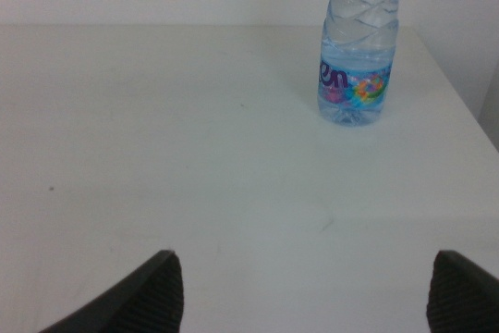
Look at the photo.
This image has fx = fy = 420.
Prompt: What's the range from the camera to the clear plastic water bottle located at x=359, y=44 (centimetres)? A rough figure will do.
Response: roughly 35 cm

